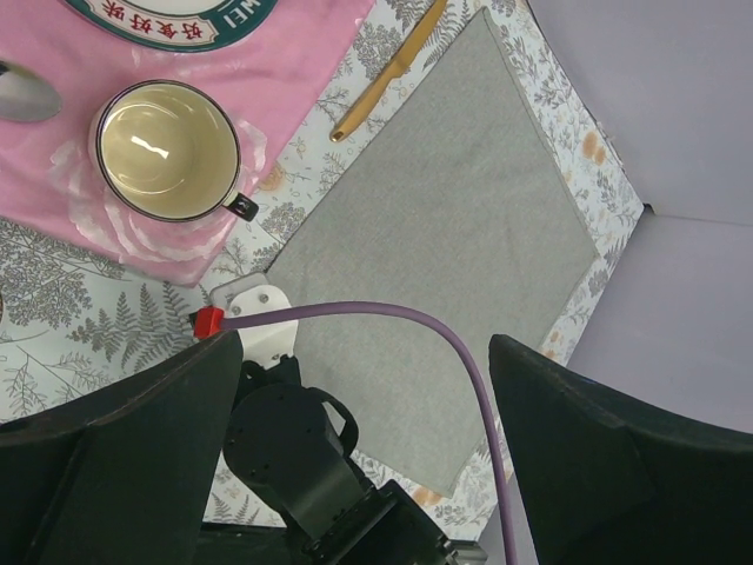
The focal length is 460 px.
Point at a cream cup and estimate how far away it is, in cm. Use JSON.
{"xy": [162, 141], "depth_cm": 35.7}
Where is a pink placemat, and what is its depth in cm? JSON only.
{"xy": [267, 79], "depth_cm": 38.7}
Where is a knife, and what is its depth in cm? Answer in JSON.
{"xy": [398, 65], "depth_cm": 47.4}
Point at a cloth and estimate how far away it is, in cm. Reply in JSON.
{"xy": [453, 223], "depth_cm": 58.6}
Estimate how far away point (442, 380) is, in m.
0.660
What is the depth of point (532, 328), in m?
0.758
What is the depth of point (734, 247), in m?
0.798
